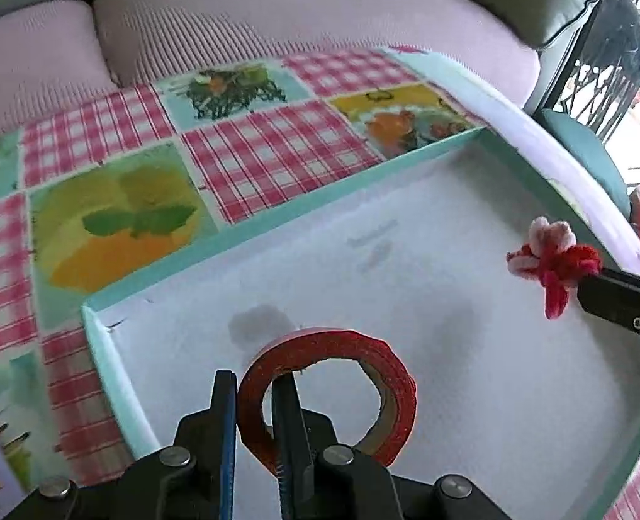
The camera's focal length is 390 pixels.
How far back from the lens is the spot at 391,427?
~114 mm
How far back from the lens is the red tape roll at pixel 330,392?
~173 mm
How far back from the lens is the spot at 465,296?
~213 mm
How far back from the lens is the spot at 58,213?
~209 mm
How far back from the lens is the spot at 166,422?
~152 mm
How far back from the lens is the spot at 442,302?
~208 mm
